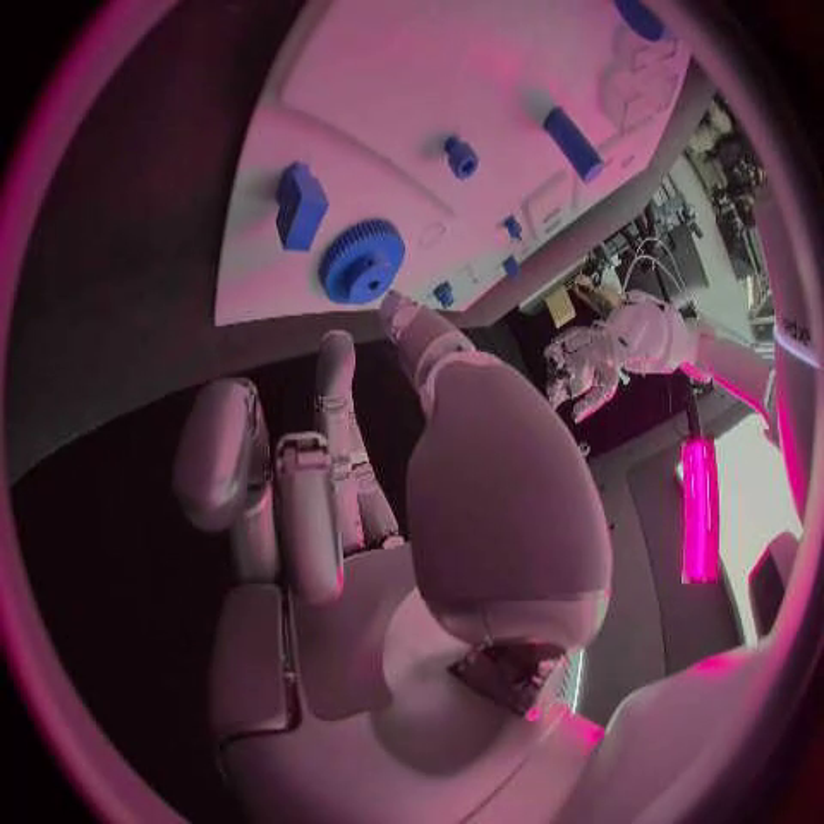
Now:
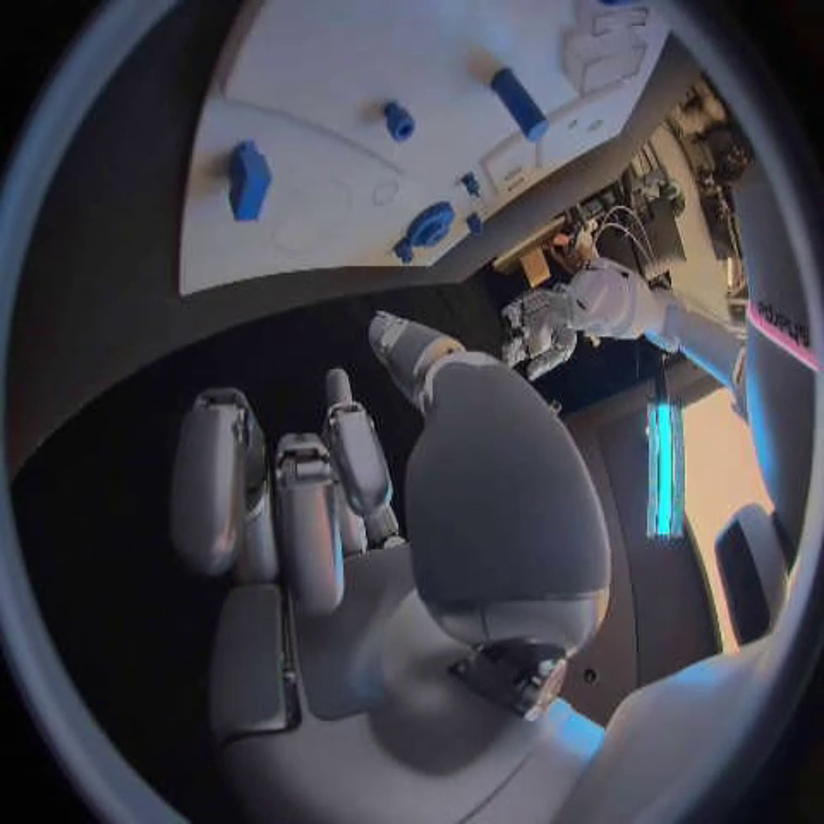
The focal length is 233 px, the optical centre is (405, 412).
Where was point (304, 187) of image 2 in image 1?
[355, 222]
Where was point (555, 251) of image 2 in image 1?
[579, 290]
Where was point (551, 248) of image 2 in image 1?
[576, 287]
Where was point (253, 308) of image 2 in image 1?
[290, 346]
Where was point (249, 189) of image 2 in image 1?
[302, 214]
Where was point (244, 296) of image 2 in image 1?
[282, 333]
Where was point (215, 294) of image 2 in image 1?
[252, 328]
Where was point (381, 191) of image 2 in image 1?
[430, 232]
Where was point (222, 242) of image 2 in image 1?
[264, 273]
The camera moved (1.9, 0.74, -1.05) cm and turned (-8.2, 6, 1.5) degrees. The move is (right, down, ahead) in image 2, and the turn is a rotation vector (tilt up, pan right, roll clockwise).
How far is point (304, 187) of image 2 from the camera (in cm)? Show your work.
Same point in image 1: (355, 222)
Lens distortion: too large to triangulate
Depth ≈ 11.1 cm
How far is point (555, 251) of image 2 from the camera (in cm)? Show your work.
Same point in image 1: (579, 290)
Lens distortion: too large to triangulate
Depth ≈ 151.1 cm
